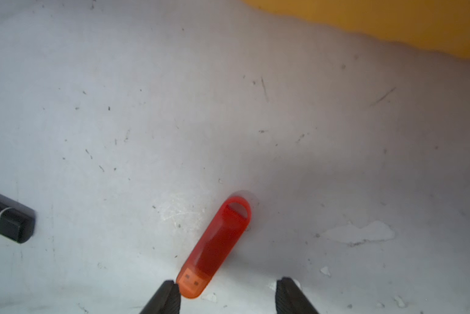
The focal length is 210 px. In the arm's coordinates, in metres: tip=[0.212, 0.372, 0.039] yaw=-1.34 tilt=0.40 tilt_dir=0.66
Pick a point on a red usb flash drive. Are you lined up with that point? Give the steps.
Red usb flash drive: pixel (215, 244)
Spot straight below the gripper: (234, 263)
Error right in the picture ≈ -0.009 m
Error up in the picture ≈ 0.013 m
Picture right, in the arm's axes = (cos(yaw), sin(yaw)) = (cos(-1.34), sin(-1.34)) = (0.229, -0.973)
Picture up, in the arm's axes = (-sin(yaw), cos(yaw)) = (0.973, 0.229)
Move = error right · picture right + error up · picture up = -0.009 · (0.229, -0.973) + 0.013 · (0.973, 0.229) = (0.011, 0.012) m
New position = tip + move = (0.212, 0.372) + (0.011, 0.012) = (0.223, 0.384) m
Length of the move = √(0.011² + 0.012²) = 0.016 m
Lined up (within 0.02 m)? 0.016 < 0.02, so yes
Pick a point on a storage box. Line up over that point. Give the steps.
Storage box: pixel (412, 23)
Spot straight below the gripper: (234, 263)
Error right in the picture ≈ 0.079 m
Error up in the picture ≈ 0.112 m
Picture right, in the arm's axes = (cos(yaw), sin(yaw)) = (cos(-1.34), sin(-1.34)) = (0.229, -0.973)
Picture up, in the arm's axes = (-sin(yaw), cos(yaw)) = (0.973, 0.229)
Move = error right · picture right + error up · picture up = 0.079 · (0.229, -0.973) + 0.112 · (0.973, 0.229) = (0.127, -0.051) m
New position = tip + move = (0.212, 0.372) + (0.127, -0.051) = (0.339, 0.321) m
Length of the move = √(0.127² + (-0.051)²) = 0.137 m
Lined up before moving (within 0.02 m)? 0.137 ≥ 0.02, so no
